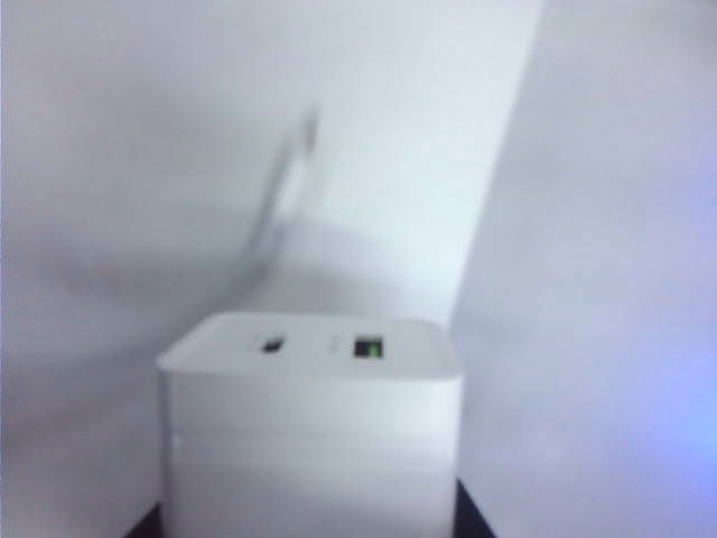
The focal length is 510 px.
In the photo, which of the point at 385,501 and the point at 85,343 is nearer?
the point at 385,501

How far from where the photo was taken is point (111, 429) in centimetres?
14.0

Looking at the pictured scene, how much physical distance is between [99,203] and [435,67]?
0.10m

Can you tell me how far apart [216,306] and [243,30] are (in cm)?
7.4

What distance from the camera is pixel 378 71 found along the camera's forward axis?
0.455ft

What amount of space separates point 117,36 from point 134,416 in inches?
4.02

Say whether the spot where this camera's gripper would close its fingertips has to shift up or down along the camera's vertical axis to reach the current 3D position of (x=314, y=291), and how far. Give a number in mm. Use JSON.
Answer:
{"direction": "up", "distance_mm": 32}

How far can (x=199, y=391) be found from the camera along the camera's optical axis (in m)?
0.08

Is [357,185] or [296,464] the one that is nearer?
[296,464]

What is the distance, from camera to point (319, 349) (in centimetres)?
9.0

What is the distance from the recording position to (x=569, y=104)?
0.15 m

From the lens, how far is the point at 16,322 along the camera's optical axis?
138 millimetres

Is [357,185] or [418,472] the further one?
[357,185]

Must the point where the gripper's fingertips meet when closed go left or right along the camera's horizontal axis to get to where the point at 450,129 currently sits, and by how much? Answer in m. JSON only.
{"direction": "right", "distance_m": 0.032}

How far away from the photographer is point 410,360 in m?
0.09

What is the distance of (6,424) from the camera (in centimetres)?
13.9

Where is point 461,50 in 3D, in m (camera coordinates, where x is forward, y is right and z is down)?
(0.139, 0.025, -0.060)

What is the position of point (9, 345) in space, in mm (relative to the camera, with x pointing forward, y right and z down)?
(138, -97, 20)

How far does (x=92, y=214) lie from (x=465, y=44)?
111 mm

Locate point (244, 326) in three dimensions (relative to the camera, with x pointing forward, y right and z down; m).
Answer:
(0.101, -0.025, 0.011)

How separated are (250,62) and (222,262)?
55 millimetres

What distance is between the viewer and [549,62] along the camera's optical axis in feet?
0.47

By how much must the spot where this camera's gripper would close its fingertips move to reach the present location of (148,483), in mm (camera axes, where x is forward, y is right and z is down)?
(46, -51, 21)

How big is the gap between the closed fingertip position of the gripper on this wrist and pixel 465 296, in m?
0.07
